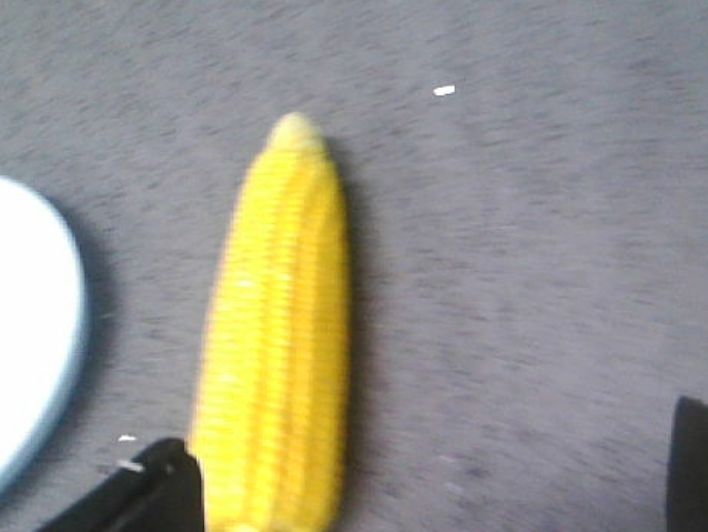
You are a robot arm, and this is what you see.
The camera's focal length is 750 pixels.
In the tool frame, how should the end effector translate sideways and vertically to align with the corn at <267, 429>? To line the gripper up with the corn at <267, 429> in its own frame, it should move 5.5 cm to the left and 6.2 cm down.
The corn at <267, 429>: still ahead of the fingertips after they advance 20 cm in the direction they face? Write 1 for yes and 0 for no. 0
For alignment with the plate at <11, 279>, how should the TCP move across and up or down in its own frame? Shift 19.1 cm to the left and 4.9 cm down.
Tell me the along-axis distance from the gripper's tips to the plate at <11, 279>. Around 22.3 cm to go.
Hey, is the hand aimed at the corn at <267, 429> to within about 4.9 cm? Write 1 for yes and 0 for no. 0
